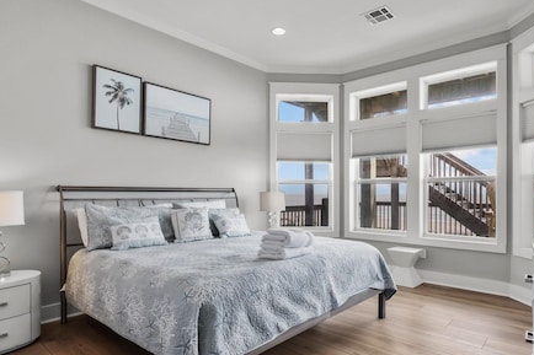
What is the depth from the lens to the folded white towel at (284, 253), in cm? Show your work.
Edges: (257, 252), (311, 251)
True size parallel to the image plane ≈ 36.8 cm
Size in the image = √((311 - 257)² + (252 - 251)²) = 54 px
Focal length ≈ 340 px
Depth = focal length × true size / size in the image = 340 × 36.8 / 54 = 231.7 cm
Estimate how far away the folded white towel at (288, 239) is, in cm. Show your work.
Edges: (262, 236), (313, 240)
True size parallel to the image plane ≈ 36.5 cm
Size in the image = √((313 - 262)² + (240 - 236)²) = 51 px
Depth = focal length × true size / size in the image = 340 × 36.5 / 51 = 243.3 cm
